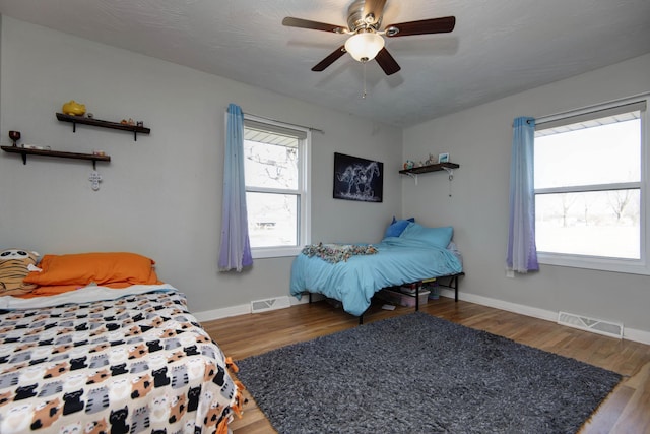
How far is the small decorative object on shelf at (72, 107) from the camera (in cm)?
232.6
